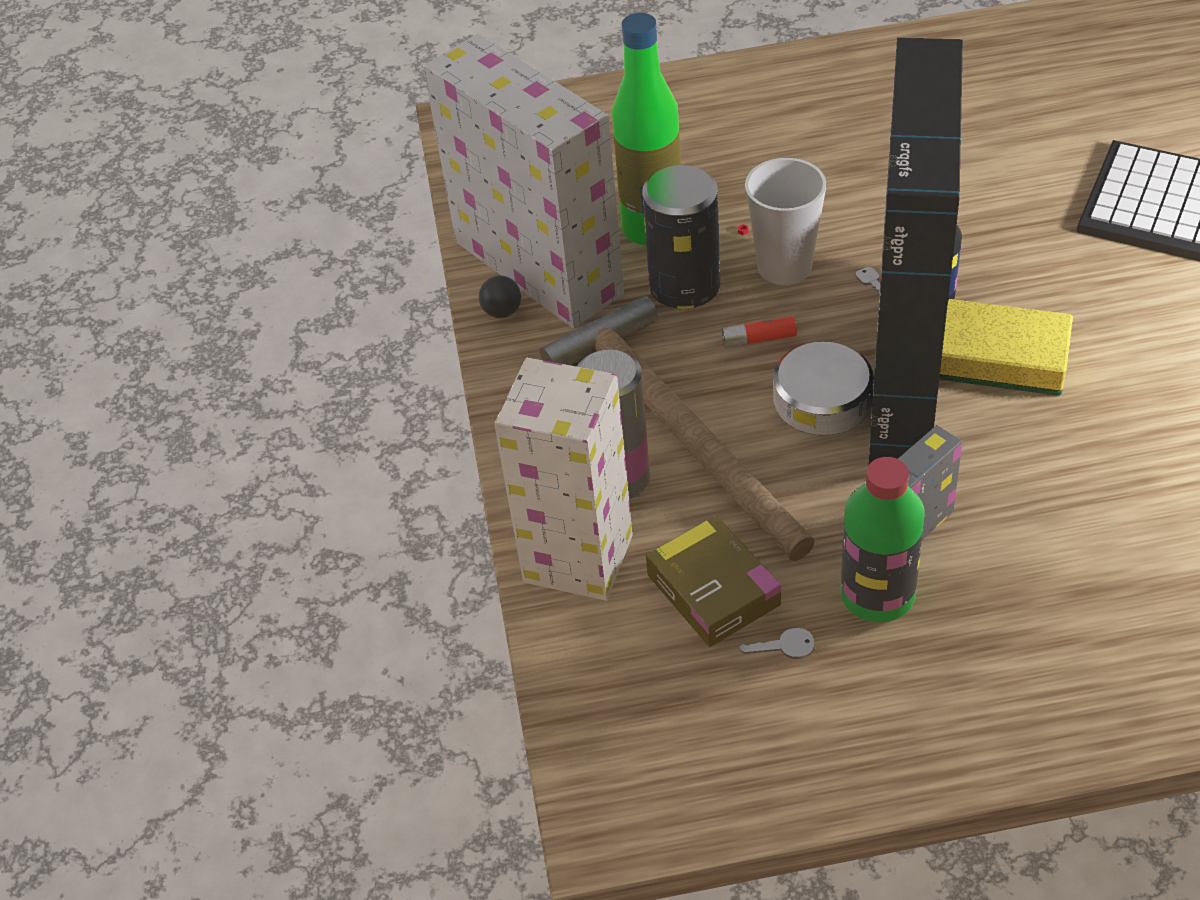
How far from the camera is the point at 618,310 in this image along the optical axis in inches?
60.12

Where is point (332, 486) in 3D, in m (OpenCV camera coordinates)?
(-0.373, 0.051, 2.364)

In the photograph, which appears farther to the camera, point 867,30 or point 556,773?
point 867,30

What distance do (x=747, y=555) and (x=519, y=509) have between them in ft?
0.609

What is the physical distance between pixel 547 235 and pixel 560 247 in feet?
0.056

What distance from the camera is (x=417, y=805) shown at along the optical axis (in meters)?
2.025

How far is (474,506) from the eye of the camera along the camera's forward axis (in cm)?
232.2

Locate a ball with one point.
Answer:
(500, 296)

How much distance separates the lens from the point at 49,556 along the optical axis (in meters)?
2.320

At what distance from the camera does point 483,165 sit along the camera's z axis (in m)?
1.505

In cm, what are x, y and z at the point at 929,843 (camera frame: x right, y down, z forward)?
(23.7, 28.3, 121.9)

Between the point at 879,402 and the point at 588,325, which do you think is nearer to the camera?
the point at 879,402

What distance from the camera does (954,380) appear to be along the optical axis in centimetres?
147.3

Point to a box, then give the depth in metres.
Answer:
[917, 241], 1.226 metres

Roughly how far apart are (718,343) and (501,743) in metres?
0.745

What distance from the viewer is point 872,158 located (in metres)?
1.678

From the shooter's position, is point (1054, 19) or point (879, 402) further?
point (1054, 19)

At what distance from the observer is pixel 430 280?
8.614ft

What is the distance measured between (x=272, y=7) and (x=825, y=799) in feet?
7.653
